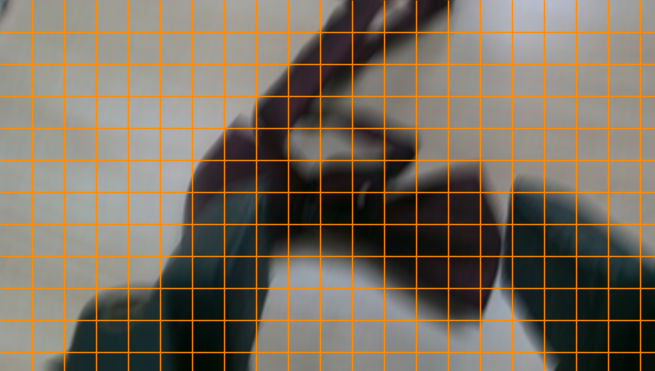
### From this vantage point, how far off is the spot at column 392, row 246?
7.0in

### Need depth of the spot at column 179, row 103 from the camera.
8.7in

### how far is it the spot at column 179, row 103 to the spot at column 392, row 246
4.6in

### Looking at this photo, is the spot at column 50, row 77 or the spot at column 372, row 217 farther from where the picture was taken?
The spot at column 50, row 77

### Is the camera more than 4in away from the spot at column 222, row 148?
Yep

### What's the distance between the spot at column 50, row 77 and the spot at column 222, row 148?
3.9in

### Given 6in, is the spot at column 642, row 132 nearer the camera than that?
Nope

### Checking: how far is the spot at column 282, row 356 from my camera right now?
7.0in

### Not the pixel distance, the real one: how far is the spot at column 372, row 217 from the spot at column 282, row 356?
2.4in

